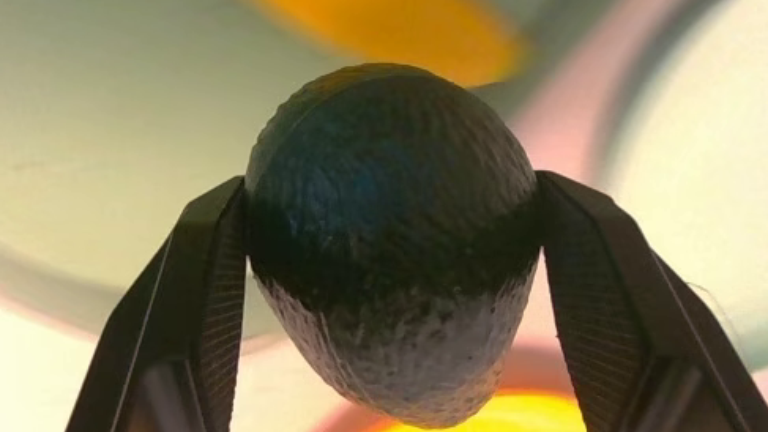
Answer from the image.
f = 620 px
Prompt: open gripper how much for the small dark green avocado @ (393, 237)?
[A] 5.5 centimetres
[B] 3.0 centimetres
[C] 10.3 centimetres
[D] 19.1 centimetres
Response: [A]

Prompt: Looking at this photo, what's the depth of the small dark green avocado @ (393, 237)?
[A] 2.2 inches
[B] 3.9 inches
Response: [B]

